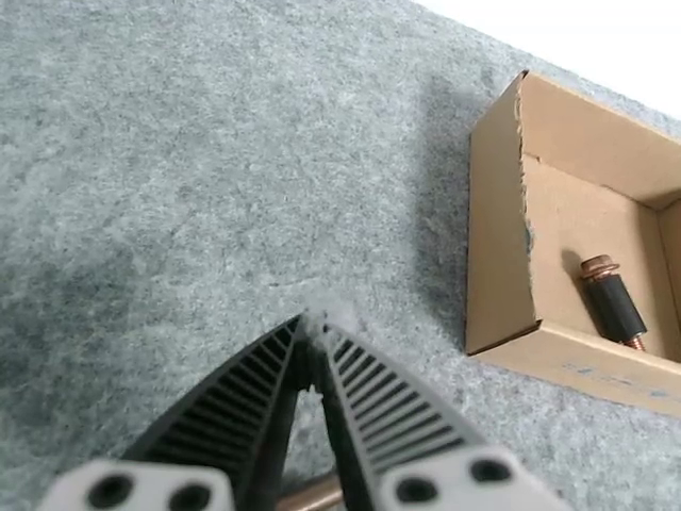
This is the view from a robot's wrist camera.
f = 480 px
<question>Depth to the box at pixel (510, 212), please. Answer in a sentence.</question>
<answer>The camera is separated from the box at pixel (510, 212) by 8.9in.</answer>
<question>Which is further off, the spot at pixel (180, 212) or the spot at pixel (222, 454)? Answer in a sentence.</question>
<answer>Of the spot at pixel (180, 212) and the spot at pixel (222, 454), the one with the larger depth is the spot at pixel (180, 212).</answer>
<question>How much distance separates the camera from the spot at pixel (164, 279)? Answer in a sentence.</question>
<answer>From the lens, the spot at pixel (164, 279) is about 7.6in away.</answer>
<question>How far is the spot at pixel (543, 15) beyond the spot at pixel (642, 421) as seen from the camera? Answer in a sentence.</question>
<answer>Behind the spot at pixel (642, 421), at a greater camera distance, sits the spot at pixel (543, 15), by 3.7in.</answer>
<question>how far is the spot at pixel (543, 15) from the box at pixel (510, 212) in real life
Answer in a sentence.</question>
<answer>The straight-line distance between the box at pixel (510, 212) and the spot at pixel (543, 15) is 7.9in.</answer>
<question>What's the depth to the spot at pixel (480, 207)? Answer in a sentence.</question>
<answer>From where the picture was taken, the spot at pixel (480, 207) is about 10.1in away.</answer>
